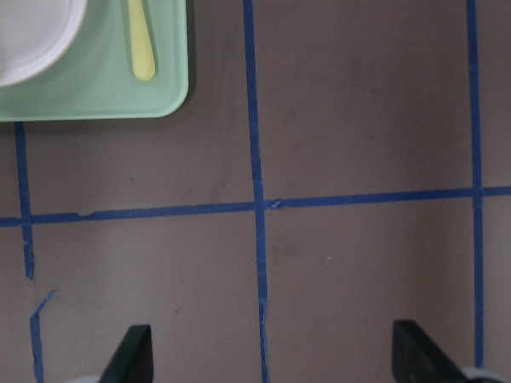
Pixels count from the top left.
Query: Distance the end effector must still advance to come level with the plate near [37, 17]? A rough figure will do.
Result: 26 cm.
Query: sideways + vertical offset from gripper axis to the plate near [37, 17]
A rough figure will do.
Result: 22 cm to the left and 21 cm up.
